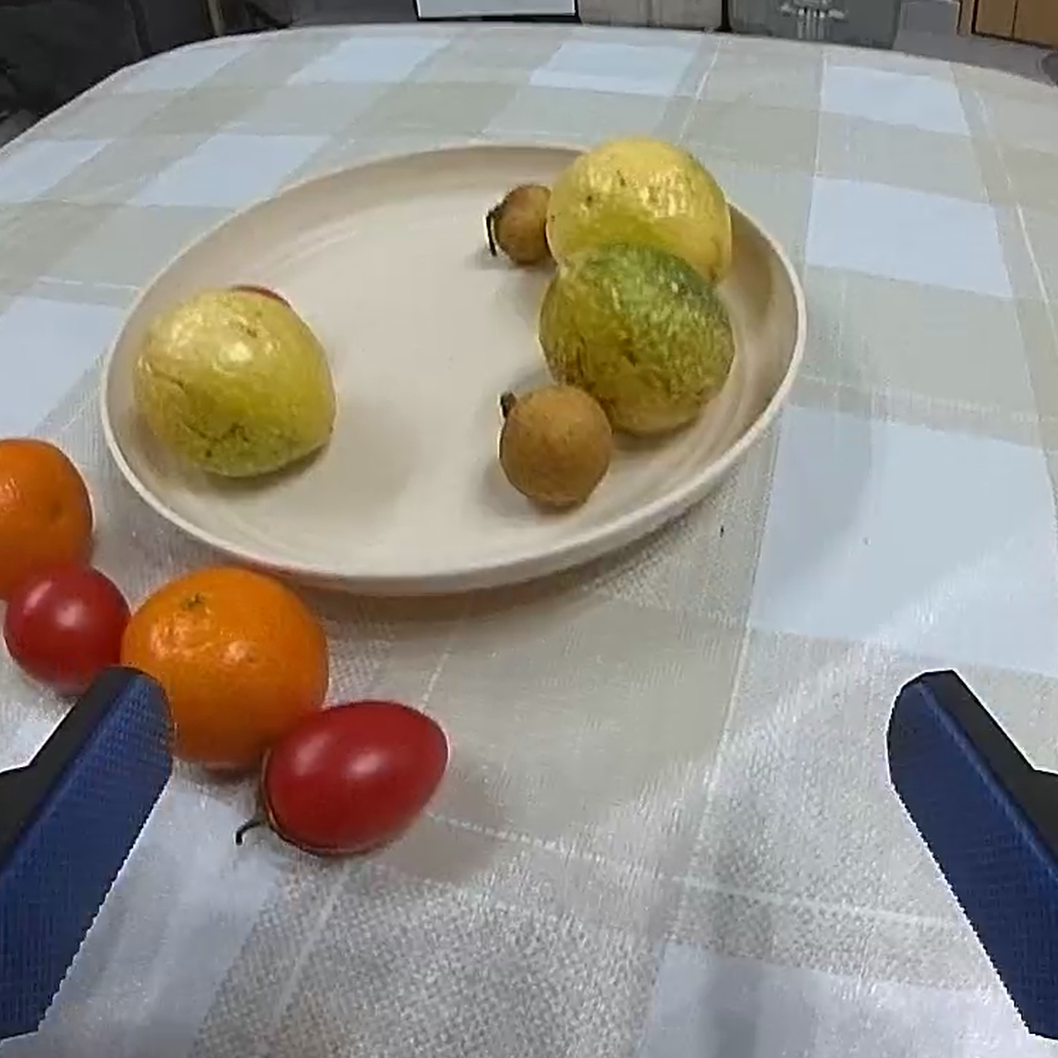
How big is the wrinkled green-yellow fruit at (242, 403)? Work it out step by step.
Physical size ≈ 5.0 cm
Opposite edges: (191, 300), (276, 470)
Size in the image = √((276 − 191)² + (470 − 300)²) = 190 px
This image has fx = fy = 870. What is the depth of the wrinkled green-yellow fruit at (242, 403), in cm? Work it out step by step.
Depth = focal length × physical size / size in the image = 870 × 5.0 / 190 = 22.9 cm
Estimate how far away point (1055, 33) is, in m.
2.203
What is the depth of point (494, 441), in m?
0.237
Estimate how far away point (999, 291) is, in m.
0.282
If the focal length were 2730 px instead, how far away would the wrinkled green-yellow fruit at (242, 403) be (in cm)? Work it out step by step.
Depth = focal length × physical size / size in the image = 2730 × 5.0 / 190 = 71.8 cm
